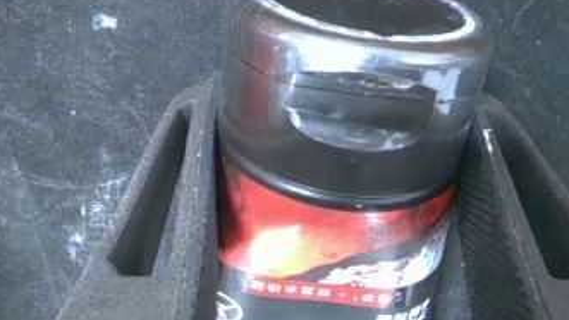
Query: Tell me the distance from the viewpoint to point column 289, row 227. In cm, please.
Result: The camera is 9.8 cm from point column 289, row 227.
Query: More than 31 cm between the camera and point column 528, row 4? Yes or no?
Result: no
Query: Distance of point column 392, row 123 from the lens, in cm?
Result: The depth is 8.9 cm.
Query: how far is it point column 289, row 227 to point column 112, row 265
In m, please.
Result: I'd say 0.031 m.
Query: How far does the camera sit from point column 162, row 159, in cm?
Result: Looks like 10.2 cm.
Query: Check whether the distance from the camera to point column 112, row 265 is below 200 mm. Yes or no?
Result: yes
